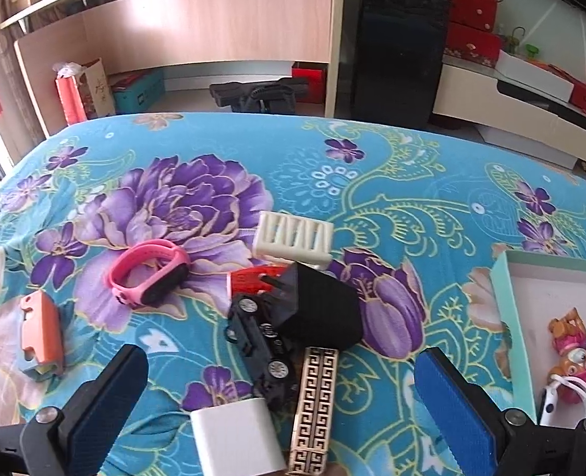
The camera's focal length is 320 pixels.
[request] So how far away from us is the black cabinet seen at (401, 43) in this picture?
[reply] 976 millimetres
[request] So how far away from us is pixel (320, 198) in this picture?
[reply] 292 millimetres
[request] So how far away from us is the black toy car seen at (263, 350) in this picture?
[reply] 169 millimetres
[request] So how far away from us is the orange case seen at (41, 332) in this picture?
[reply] 170 millimetres
